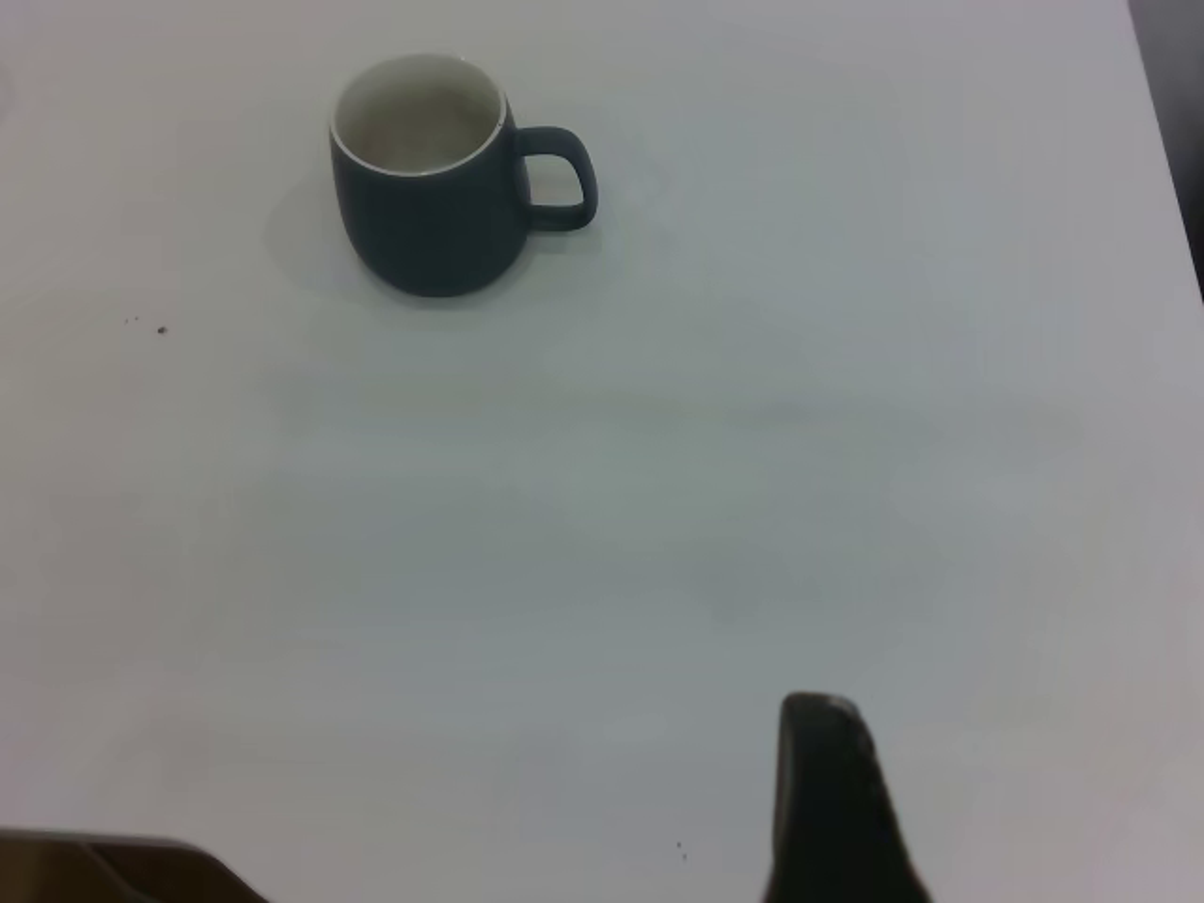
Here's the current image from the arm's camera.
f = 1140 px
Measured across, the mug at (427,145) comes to 10 centimetres.
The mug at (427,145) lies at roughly 57 centimetres from the camera.
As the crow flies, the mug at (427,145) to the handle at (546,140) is 7 centimetres.
